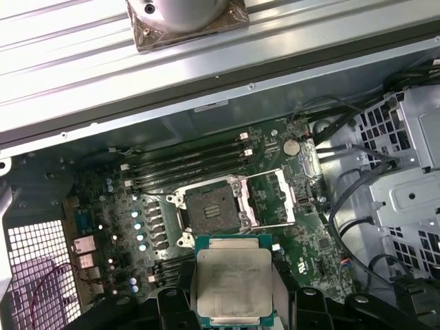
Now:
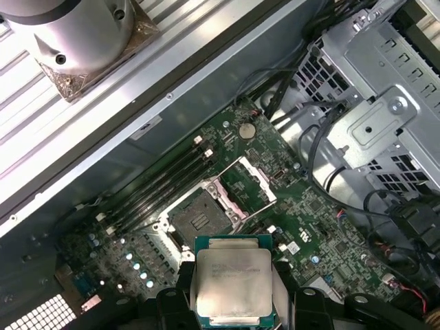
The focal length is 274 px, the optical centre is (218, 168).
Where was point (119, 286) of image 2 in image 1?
[114, 237]
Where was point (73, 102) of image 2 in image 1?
[142, 52]
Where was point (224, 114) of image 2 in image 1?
[276, 123]
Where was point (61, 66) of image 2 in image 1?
[147, 15]
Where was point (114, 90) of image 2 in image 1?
[181, 58]
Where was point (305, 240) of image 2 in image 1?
[300, 271]
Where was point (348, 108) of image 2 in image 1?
[400, 167]
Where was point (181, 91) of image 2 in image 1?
[263, 86]
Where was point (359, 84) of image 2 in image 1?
[420, 150]
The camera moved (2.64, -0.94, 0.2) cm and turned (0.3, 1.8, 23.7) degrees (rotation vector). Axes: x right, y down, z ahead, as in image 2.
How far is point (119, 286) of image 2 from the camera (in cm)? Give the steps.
Same point in image 1: (114, 237)
Lens distortion: small
Corrected for the turn = (114, 237) rotated by (-0.3, -1.8, -23.7) degrees = (142, 277)
Parallax in x = 142 - 119 = 23 px
Pixels from centre = 142 - 218 = -76 px
Depth = (focal length × move right - pixels from centre × move ahead) / parallax = (274 × 2.64 - (-76) × 0.2) / 23 = (723.36 - (-15.2)) / 23 = 738.56 / 23 = 32.1 cm
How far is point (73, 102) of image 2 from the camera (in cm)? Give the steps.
Same point in image 1: (142, 52)
Lens distortion: small
Corrected for the turn = (142, 52) rotated by (-0.3, -1.8, -23.7) degrees = (93, 95)
Parallax in x = 93 - 73 = 20 px
Pixels from centre = 93 - 218 = -125 px
Depth = (focal length × move right - pixels from centre × move ahead) / parallax = (274 × 2.64 - (-125) × 0.2) / 20 = (723.36 - (-25)) / 20 = 748.36 / 20 = 37.4 cm
